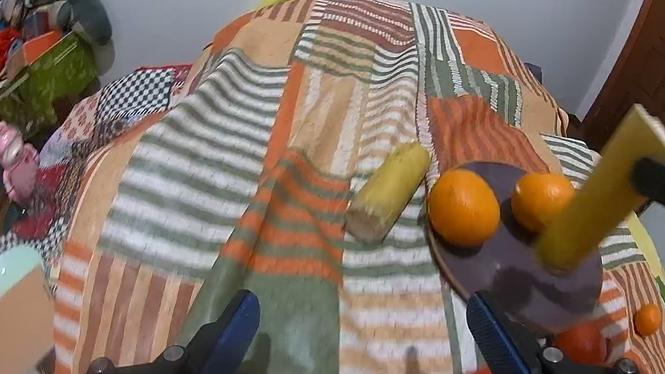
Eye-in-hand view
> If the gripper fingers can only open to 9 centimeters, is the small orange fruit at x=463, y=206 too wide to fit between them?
No.
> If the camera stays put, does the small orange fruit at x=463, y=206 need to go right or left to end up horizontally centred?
left
